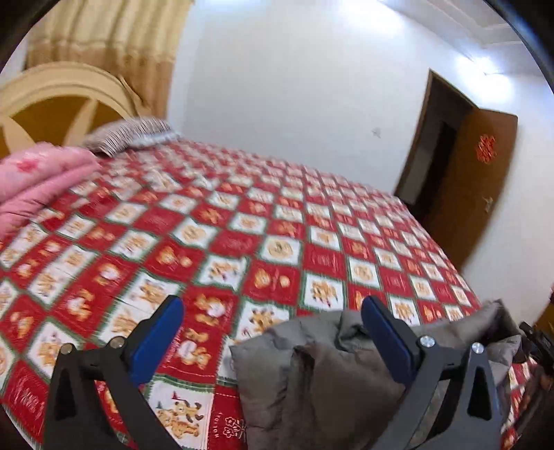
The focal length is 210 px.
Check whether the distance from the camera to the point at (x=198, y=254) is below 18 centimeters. Nope
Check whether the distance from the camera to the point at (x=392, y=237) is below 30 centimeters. Nope
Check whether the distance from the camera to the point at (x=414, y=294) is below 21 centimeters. Nope
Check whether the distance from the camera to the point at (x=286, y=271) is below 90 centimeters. Yep
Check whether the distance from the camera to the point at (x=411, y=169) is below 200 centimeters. Nope
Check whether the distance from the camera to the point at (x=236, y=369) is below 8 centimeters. Nope
